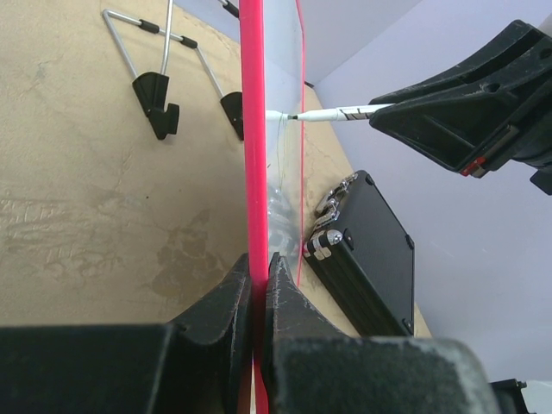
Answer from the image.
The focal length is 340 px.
Euclidean the surface at column 34, row 31–the surface at column 395, row 345 = 15.4 inches.
measured depth of the surface at column 455, row 140 = 9.8 inches.
sensor-to-surface at column 203, row 264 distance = 12.7 inches.
the surface at column 310, row 241 depth value = 18.4 inches.
shallower of the surface at column 395, row 345 and the surface at column 34, row 31 = The surface at column 395, row 345.
line length the surface at column 310, row 241 to the surface at column 180, row 190 = 7.8 inches.
d(the surface at column 203, row 264, the surface at column 171, row 55) = 11.7 inches.
distance camera to the surface at column 180, row 190 = 13.6 inches.
